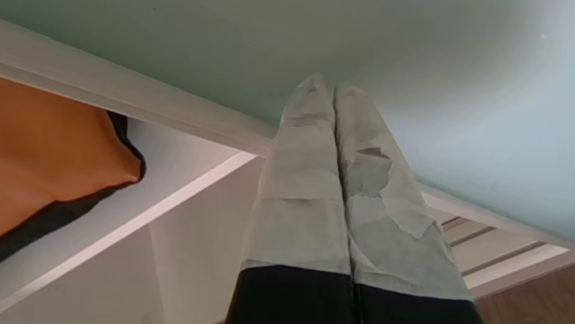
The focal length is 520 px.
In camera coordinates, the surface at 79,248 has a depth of 43 cm.
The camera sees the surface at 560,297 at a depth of 71 cm.
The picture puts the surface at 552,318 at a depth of 71 cm.
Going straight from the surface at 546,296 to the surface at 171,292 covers 64 cm.
